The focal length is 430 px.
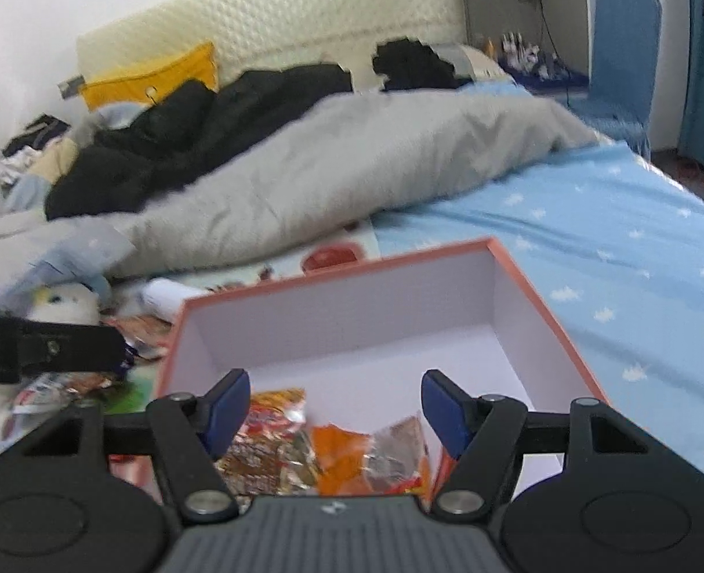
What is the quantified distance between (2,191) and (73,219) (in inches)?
51.33

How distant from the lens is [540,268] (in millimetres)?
551

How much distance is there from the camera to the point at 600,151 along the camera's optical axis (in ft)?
2.509

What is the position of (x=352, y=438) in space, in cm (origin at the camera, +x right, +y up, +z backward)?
(0.1, -13.3, -36.3)

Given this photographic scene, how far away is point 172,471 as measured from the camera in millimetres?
64

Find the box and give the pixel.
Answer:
[347,288]

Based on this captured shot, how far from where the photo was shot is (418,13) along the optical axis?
5.390 feet

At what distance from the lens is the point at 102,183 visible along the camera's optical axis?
759mm

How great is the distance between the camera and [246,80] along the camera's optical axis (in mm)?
995

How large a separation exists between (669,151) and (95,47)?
2978mm

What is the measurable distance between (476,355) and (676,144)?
222.7cm

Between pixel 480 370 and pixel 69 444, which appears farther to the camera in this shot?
pixel 480 370

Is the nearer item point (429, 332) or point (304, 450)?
point (304, 450)

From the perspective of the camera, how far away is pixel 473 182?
730mm

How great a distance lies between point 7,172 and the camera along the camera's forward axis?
4.759 ft

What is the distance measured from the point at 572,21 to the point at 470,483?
2.067m

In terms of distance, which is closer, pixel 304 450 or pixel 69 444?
pixel 69 444

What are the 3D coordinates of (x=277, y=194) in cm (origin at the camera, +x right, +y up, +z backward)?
(-12.1, 15.0, -68.5)
